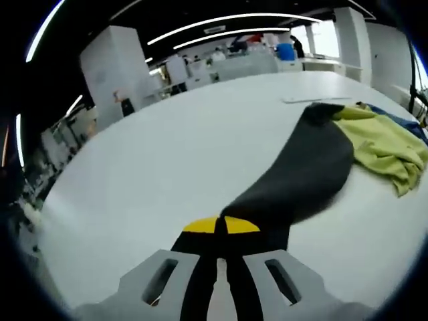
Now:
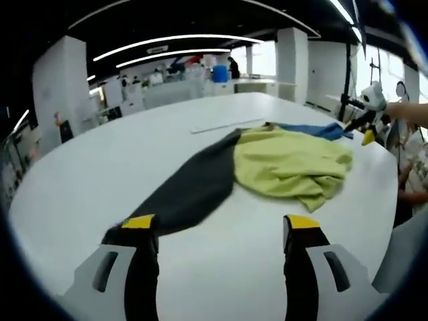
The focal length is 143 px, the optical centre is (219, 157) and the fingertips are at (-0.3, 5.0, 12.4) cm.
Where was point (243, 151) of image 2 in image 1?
[349, 126]
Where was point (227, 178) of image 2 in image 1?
[345, 150]
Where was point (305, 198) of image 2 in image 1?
[396, 180]
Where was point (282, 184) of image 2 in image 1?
[380, 161]
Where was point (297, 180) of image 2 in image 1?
[391, 160]
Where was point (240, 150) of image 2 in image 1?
[345, 125]
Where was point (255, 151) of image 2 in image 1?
[359, 127]
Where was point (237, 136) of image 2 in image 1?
[339, 110]
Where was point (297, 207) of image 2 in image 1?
[388, 187]
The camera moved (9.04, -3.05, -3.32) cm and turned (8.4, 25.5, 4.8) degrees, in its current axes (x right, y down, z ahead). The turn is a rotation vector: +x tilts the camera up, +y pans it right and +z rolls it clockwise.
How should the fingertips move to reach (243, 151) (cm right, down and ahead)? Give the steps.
Match in image 1: (349, 126)
Lens distortion: too large to triangulate
Estimated depth ≈ 32.5 cm
Right of the camera = (x − centre x) × depth ÷ focal length = (243 − 219) × 32.5 ÷ 143 = 5.5 cm
Down from the camera = (y − centre y) × depth ÷ focal length = (151 − 157) × 32.5 ÷ 143 = -1.4 cm
From the fingertips = (right, down, depth) − fingertips = (5.5, -1.4, 32.5) − (-0.3, 5.0, 12.4) = (5.8, -6.4, 20.1) cm
Between the fingers? no
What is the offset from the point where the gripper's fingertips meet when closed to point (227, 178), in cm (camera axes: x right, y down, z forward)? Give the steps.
Match in image 1: (345, 150)
Lens distortion: too large to triangulate
Estimated depth ≈ 25.0 cm
Right of the camera ≈ 1.3 cm
Down from the camera ≈ 3.8 cm
From the fingertips = (right, down, depth) − fingertips = (1.3, 3.8, 25.0) − (-0.3, 5.0, 12.4) = (1.6, -1.2, 12.6) cm
Between the fingers? no
